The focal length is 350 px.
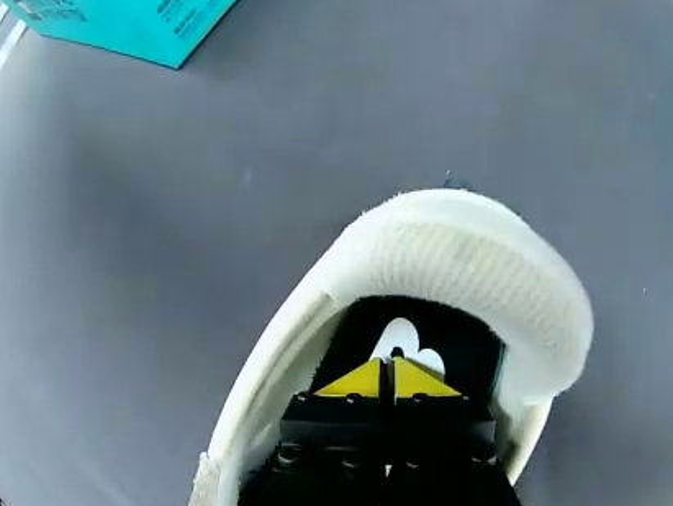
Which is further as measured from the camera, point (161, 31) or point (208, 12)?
point (208, 12)

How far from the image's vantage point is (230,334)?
6.53 inches

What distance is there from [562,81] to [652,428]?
221 mm

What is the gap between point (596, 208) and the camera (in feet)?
0.46

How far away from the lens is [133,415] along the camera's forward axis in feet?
0.57

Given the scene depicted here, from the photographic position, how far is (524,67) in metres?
0.15

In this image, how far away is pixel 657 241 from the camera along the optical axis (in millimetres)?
132

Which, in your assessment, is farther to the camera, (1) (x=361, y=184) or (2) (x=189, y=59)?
(2) (x=189, y=59)

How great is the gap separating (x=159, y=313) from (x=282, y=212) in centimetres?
9.2

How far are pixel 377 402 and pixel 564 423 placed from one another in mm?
128

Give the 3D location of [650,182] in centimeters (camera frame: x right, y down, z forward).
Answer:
(18.1, -3.9, 13.5)

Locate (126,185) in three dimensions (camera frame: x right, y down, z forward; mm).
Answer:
(-135, -39, 187)

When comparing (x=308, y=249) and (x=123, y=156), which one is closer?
(x=308, y=249)

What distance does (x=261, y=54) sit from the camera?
0.591ft

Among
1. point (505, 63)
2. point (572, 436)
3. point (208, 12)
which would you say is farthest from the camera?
point (208, 12)

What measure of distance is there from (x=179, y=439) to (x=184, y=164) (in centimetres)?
15.8

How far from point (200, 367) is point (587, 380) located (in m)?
0.20

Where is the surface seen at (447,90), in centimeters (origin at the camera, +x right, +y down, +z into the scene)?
(5.6, -8.5, 15.9)

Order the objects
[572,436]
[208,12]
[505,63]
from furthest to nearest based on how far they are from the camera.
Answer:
[208,12], [505,63], [572,436]

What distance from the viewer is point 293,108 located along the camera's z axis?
6.78 inches

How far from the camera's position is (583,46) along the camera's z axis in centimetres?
14.8

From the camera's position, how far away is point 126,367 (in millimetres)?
176

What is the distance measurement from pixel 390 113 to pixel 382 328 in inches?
4.24
